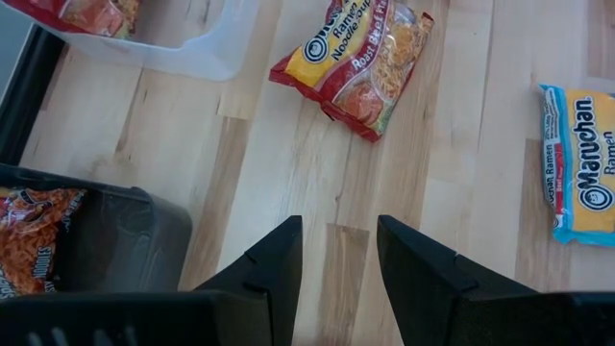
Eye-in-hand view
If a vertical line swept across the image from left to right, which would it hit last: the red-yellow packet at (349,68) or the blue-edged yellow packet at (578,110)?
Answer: the blue-edged yellow packet
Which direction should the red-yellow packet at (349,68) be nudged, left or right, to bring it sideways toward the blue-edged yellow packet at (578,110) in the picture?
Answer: right
